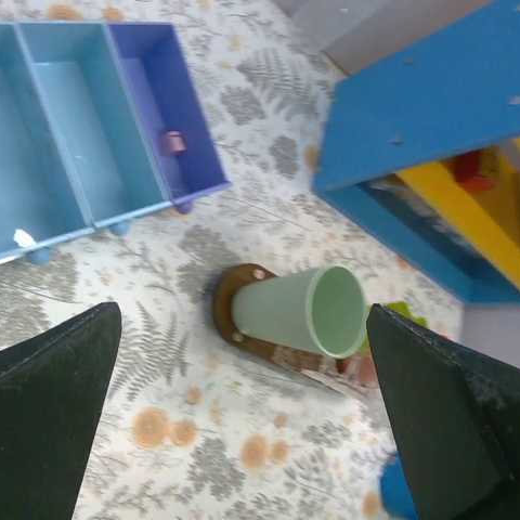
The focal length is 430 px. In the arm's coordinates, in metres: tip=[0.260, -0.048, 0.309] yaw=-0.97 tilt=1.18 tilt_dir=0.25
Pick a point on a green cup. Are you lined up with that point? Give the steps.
Green cup: at (327, 329)
Spot straight below the gripper: (31, 327)
Gap right in the picture ≈ 0.249 m
Gap up in the picture ≈ 0.002 m
Picture right, in the arm's axes = (cos(yaw), sin(yaw)) = (cos(-0.97), sin(-0.97)) = (0.565, -0.825)
Picture up, in the arm's axes = (-sin(yaw), cos(yaw)) = (0.825, 0.565)
Move = gap right * picture right + gap up * picture up = 0.249 * (0.565, -0.825) + 0.002 * (0.825, 0.565) = (0.142, -0.204) m
New position = tip + move = (0.260, -0.048) + (0.142, -0.204) = (0.402, -0.252) m
Distance to move = sqrt(0.142^2 + (-0.204)^2) = 0.249 m
Lined up (within 0.02 m)? 0.249 >= 0.02, so no
